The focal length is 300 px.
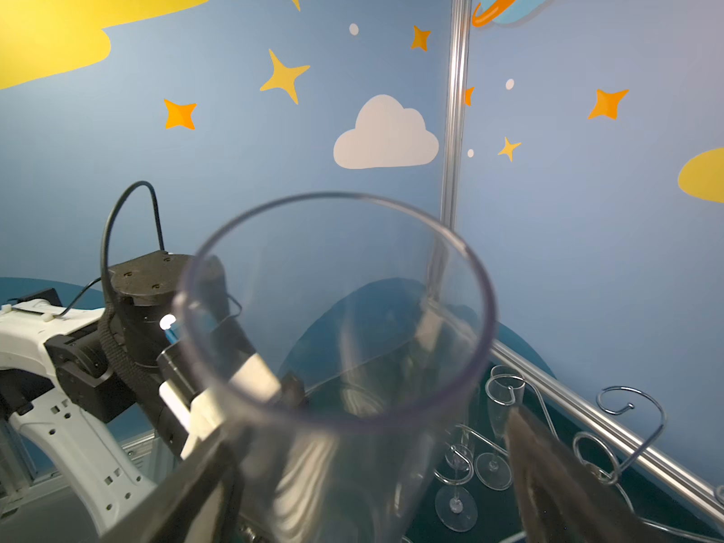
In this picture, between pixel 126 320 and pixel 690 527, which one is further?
pixel 690 527

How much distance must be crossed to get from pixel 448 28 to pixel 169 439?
0.92 metres

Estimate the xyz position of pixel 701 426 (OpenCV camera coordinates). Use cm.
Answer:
(55.7, 23.8, 50.0)

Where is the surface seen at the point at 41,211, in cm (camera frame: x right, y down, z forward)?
(-53.1, -9.3, 51.5)

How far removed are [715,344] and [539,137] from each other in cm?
43.9

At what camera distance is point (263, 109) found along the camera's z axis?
0.60 meters

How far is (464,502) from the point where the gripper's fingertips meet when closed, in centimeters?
59.9

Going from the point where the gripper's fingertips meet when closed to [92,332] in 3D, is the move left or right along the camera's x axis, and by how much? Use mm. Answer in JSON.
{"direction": "left", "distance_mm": 263}

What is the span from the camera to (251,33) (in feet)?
1.82

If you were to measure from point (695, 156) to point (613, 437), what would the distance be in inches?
18.69

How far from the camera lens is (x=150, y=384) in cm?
24.3

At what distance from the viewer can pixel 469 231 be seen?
85.9 cm

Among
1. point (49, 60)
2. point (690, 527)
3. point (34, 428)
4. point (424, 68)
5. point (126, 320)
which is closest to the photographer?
point (126, 320)

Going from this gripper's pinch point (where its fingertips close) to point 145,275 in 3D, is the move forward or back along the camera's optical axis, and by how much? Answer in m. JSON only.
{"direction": "forward", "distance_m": 0.135}

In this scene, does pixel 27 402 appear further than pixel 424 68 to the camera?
No

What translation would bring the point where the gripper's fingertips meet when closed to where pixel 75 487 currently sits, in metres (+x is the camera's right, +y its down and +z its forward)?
(-0.343, 0.197, 0.297)

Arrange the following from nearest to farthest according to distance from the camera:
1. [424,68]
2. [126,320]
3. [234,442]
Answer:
1. [234,442]
2. [126,320]
3. [424,68]

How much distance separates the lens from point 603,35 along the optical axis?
1.577 feet

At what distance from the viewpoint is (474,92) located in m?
0.74

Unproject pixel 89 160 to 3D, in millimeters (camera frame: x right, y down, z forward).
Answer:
(-461, -177, 518)

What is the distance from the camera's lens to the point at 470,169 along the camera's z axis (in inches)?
31.94

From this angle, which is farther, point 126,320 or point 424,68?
point 424,68

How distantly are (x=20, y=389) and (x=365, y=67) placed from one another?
757mm

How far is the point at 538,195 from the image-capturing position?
65.4cm

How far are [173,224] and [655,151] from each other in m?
0.86

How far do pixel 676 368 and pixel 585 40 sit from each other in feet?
1.83

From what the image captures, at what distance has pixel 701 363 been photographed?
480mm
